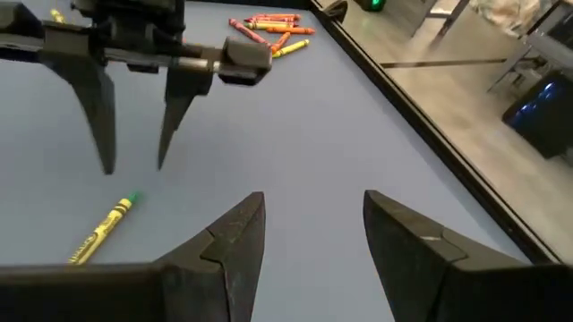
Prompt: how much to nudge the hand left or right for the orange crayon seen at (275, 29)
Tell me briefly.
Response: It comes to 30mm left.

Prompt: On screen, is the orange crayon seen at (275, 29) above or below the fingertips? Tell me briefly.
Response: The orange crayon seen at (275, 29) appears above the fingertips in the picture.

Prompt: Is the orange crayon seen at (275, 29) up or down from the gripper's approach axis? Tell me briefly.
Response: Go up.

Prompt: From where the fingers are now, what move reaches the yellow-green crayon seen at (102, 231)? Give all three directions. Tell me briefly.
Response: 141mm left, 64mm down and 79mm forward, gripper frame.

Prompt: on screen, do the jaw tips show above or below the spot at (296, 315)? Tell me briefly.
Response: The jaw tips appear above the spot at (296, 315) in the image.

